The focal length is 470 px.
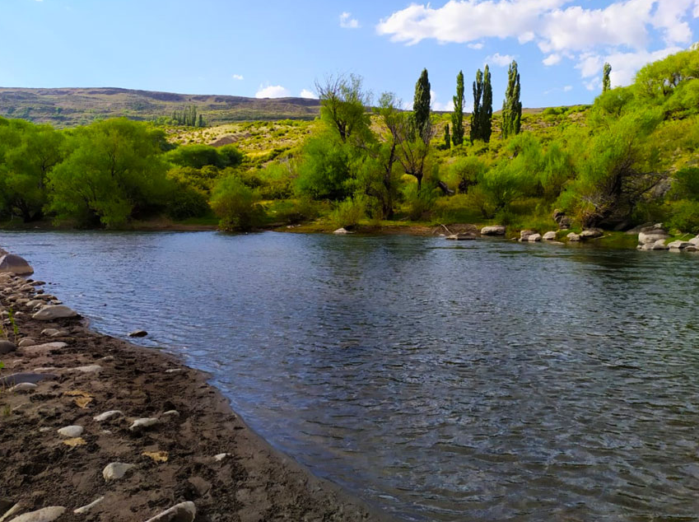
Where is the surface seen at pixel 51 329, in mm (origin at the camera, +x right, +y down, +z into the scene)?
(-7068, 1631, 10995)

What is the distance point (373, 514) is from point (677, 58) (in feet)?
279

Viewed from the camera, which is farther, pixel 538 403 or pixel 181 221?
pixel 181 221

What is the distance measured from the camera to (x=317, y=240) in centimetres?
4326

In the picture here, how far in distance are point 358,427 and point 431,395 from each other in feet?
5.81

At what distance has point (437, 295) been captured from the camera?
17.3 metres

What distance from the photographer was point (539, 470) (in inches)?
219

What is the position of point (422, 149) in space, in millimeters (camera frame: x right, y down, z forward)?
(8613, -13141, 56136)

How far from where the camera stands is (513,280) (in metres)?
20.8

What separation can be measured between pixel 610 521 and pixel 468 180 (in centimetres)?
5597

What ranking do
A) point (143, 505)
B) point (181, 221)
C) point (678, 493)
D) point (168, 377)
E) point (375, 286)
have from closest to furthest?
point (143, 505) < point (678, 493) < point (168, 377) < point (375, 286) < point (181, 221)

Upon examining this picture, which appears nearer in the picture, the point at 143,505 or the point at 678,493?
the point at 143,505

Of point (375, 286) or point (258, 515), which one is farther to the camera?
point (375, 286)

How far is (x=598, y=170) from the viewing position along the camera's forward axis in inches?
1583

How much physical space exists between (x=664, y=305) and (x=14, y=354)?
706 inches

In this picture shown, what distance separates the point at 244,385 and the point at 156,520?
4.26 metres

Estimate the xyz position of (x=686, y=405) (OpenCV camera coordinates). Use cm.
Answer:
(529, 227, 759)

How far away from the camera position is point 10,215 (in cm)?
6407

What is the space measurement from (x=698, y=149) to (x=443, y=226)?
23.3 m

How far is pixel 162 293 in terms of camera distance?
668 inches

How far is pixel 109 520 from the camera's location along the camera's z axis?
4.02m

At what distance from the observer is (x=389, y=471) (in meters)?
5.50

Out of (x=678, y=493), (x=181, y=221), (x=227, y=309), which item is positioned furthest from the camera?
(x=181, y=221)
